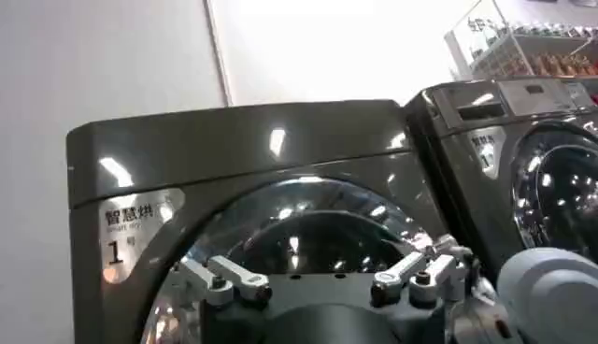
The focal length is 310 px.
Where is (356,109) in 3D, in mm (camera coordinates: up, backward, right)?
(137, -638, 117)

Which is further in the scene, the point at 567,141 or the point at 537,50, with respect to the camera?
the point at 537,50

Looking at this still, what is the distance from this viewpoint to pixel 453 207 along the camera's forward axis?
66.7 centimetres

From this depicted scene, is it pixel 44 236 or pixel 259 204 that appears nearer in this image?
pixel 259 204

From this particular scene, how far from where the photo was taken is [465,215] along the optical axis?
2.123ft

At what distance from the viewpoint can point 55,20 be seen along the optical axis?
1.246m

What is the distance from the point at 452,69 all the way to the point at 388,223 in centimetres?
176.2

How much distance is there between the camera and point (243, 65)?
4.851 feet

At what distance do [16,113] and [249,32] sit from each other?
1.019 metres

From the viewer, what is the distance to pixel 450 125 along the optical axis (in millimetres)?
709

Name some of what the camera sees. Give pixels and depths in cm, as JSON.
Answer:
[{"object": "door", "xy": [308, 234], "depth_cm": 50.9}]

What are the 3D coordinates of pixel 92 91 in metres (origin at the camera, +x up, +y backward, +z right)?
(0.331, -1.195, -0.808)

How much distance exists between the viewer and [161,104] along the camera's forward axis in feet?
4.162

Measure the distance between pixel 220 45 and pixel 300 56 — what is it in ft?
1.329

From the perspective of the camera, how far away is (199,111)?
0.525 metres

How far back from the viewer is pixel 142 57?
1313mm

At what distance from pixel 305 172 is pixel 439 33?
193.5cm

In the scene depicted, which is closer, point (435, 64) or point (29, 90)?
point (29, 90)
